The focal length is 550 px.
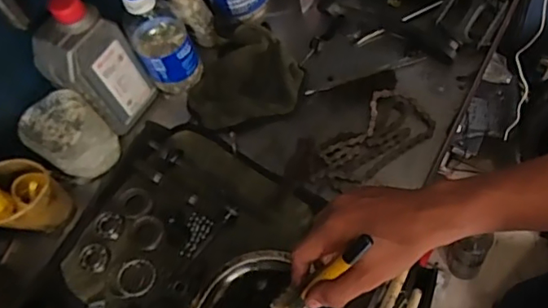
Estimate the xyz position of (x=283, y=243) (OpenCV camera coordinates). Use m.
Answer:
(0.015, 0.098, 0.623)

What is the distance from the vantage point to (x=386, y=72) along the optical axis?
0.696 m

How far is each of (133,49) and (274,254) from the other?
11.47 inches

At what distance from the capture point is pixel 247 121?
70.6cm

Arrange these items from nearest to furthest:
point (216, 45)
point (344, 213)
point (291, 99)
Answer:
1. point (344, 213)
2. point (291, 99)
3. point (216, 45)

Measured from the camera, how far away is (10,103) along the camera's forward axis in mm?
630

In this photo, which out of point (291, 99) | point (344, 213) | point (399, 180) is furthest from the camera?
point (291, 99)

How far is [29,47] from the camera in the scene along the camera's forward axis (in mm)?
629

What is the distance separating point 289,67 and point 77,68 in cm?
23.2

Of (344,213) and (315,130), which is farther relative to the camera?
(315,130)

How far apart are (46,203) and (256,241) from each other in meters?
0.217

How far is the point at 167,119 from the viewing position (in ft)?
2.505

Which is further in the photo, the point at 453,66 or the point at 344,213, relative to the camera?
the point at 453,66

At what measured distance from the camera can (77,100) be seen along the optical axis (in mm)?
668

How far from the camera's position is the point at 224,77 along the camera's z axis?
72.8cm

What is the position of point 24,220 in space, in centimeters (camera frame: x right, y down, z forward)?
(-24.4, 6.6, 63.3)

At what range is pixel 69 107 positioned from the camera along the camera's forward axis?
67.8cm

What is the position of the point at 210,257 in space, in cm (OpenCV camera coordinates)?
(-6.3, 11.1, 62.9)

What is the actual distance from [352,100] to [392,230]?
0.911 ft

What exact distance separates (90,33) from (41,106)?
0.100 meters

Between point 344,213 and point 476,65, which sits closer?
point 344,213

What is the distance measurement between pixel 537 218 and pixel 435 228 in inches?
3.45

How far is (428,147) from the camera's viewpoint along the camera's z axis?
0.637 meters
